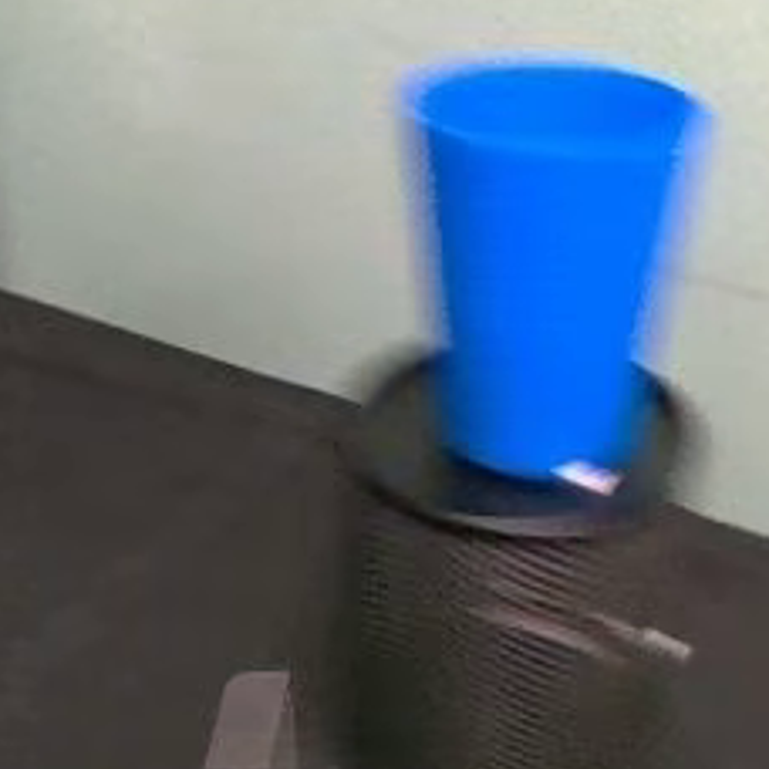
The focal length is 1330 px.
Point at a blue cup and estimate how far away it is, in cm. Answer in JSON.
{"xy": [554, 160], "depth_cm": 25.6}
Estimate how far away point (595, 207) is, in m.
0.26
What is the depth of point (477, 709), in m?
0.31
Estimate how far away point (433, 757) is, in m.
0.32
